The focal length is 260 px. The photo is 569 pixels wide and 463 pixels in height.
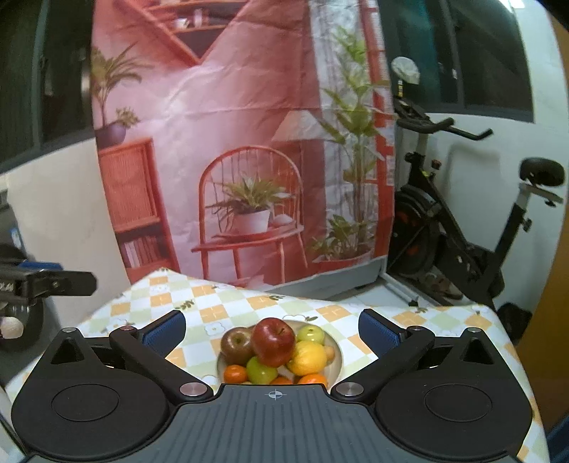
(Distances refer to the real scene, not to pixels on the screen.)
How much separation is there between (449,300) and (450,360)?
1.449m

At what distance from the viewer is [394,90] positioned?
133.4 cm

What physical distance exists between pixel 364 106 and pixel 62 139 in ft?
4.798

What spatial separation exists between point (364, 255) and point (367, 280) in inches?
7.68

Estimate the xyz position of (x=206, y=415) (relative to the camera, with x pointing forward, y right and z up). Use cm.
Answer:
(4.8, -1.4, -3.6)

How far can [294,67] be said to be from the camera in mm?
849

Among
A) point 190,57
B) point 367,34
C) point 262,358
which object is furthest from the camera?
point 367,34

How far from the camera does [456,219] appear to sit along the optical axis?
1216mm

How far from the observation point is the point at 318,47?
840 mm

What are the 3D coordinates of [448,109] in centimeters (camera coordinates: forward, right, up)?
(115.4, 104.4, 82.7)

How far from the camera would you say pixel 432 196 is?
1.083 m

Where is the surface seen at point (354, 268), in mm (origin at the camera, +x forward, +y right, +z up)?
(1295, 413, -97)

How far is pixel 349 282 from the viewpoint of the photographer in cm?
134.1

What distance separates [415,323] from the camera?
450 millimetres

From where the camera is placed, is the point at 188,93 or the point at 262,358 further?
the point at 188,93

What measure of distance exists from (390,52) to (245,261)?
1.684 meters

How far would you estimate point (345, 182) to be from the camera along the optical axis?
1106mm

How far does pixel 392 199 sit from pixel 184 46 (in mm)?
1141

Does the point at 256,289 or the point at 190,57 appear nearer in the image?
the point at 190,57

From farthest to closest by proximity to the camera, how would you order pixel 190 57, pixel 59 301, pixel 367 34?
pixel 59 301 → pixel 367 34 → pixel 190 57

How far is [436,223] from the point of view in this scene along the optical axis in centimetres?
109.8

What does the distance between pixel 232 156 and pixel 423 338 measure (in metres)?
0.930

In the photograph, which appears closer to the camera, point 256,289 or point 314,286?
point 256,289
